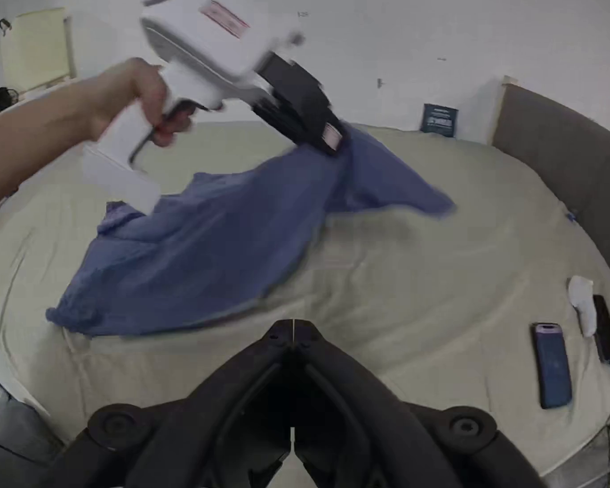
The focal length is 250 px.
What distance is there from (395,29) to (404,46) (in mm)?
83

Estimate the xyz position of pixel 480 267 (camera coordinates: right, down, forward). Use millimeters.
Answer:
(317, 50, 390)

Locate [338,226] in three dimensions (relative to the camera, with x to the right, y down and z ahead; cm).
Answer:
(6.1, -3.2, 46.5)

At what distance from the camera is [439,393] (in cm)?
25.2

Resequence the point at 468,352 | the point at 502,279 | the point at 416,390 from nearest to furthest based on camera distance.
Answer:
1. the point at 416,390
2. the point at 468,352
3. the point at 502,279

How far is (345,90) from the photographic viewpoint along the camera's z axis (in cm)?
94.3

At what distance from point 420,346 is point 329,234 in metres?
0.240

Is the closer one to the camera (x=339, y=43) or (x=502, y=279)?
(x=502, y=279)

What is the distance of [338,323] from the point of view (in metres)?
0.326

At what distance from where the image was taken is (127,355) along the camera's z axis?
0.261m

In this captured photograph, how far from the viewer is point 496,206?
518 mm

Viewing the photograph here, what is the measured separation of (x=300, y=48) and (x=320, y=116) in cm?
88.6

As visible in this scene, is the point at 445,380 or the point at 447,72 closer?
the point at 445,380

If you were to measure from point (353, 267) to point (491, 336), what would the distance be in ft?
0.804

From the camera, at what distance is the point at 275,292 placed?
356 mm

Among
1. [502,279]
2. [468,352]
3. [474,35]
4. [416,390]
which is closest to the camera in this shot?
[416,390]

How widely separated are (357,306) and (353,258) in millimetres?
91

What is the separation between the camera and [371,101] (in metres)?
0.962

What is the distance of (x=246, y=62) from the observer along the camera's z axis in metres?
0.183

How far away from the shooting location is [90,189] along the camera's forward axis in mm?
536

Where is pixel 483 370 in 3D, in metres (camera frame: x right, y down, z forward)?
(0.240, 0.179, 0.264)

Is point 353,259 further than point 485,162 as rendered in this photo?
No

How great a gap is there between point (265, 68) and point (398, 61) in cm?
96.9
